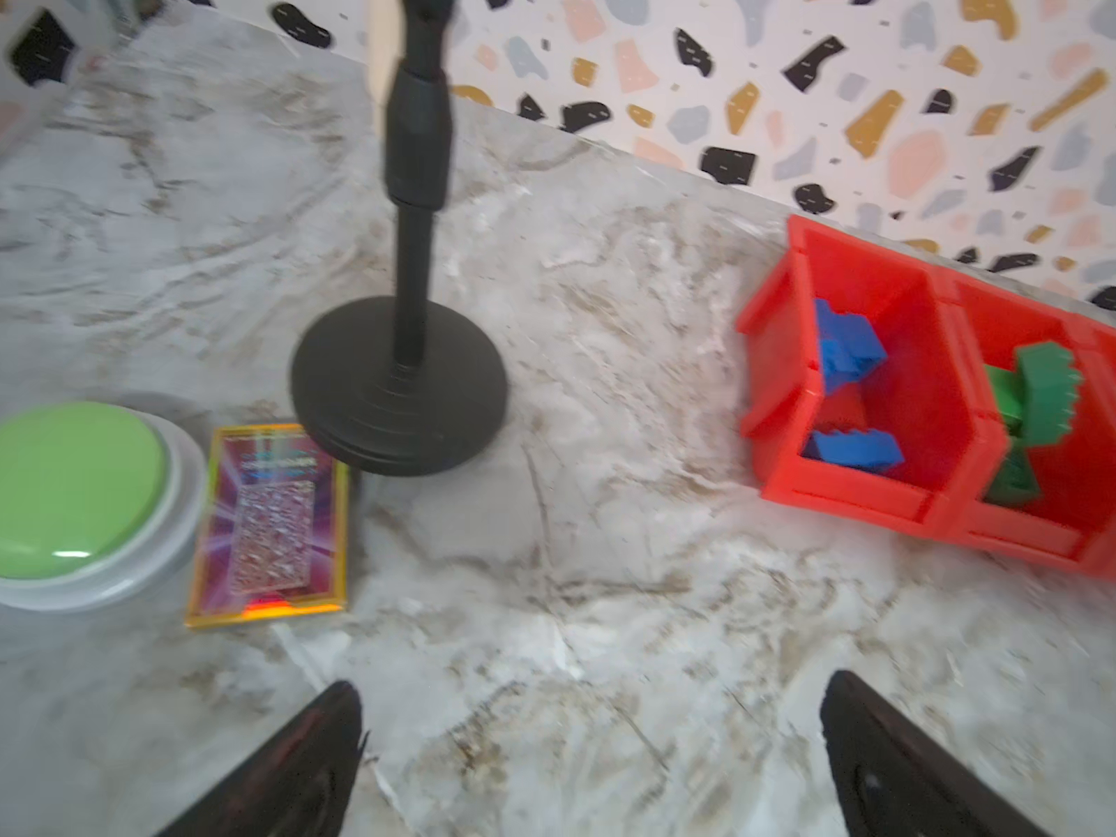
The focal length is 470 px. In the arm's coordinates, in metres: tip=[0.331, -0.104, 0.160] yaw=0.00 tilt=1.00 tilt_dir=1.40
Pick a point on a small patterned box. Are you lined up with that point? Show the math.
Small patterned box: pixel (269, 522)
Spot straight below the gripper: (504, 722)
Offset right in the image ≈ -0.115 m
Offset up in the image ≈ 0.076 m
Image right, in the arm's axes = (cos(yaw), sin(yaw)) = (cos(0.00), sin(0.00)) = (1.000, 0.000)
Image up, in the arm's axes = (-sin(yaw), cos(yaw)) = (0.000, 1.000)
Move = offset right × image right + offset up × image up = -0.115 × (1.000, 0.000) + 0.076 × (0.000, 1.000) = (-0.115, 0.076) m
Target = tip + move = (0.331, -0.104) + (-0.115, 0.076) = (0.216, -0.028) m
Length of the move = √((-0.115)² + 0.076²) = 0.138 m
Lined up (within 0.02 m)? 0.138 ≥ 0.02, so no
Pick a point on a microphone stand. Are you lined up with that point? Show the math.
Microphone stand: pixel (400, 384)
Spot straight below the gripper: (504, 722)
Offset right in the image ≈ -0.070 m
Offset up in the image ≈ 0.145 m
Image right, in the arm's axes = (cos(yaw), sin(yaw)) = (cos(0.00), sin(0.00)) = (1.000, 0.000)
Image up, in the arm's axes = (-sin(yaw), cos(yaw)) = (0.000, 1.000)
Move = offset right × image right + offset up × image up = -0.070 × (1.000, 0.000) + 0.145 × (0.000, 1.000) = (-0.070, 0.145) m
Target = tip + move = (0.331, -0.104) + (-0.070, 0.145) = (0.261, 0.041) m
Length of the move = √((-0.070)² + 0.145²) = 0.161 m
Lined up (within 0.02 m)? 0.161 ≥ 0.02, so no
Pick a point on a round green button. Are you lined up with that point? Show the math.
Round green button: pixel (48, 489)
Spot straight below the gripper: (504, 722)
Offset right in the image ≈ -0.191 m
Offset up in the image ≈ 0.078 m
Image right, in the arm's axes = (cos(yaw), sin(yaw)) = (cos(0.00), sin(0.00)) = (1.000, 0.000)
Image up, in the arm's axes = (-sin(yaw), cos(yaw)) = (0.000, 1.000)
Move = offset right × image right + offset up × image up = -0.191 × (1.000, 0.000) + 0.078 × (0.000, 1.000) = (-0.191, 0.078) m
Target = tip + move = (0.331, -0.104) + (-0.191, 0.078) = (0.140, -0.026) m
Length of the move = √((-0.191)² + 0.078²) = 0.206 m
Lined up (within 0.02 m)? 0.206 ≥ 0.02, so no
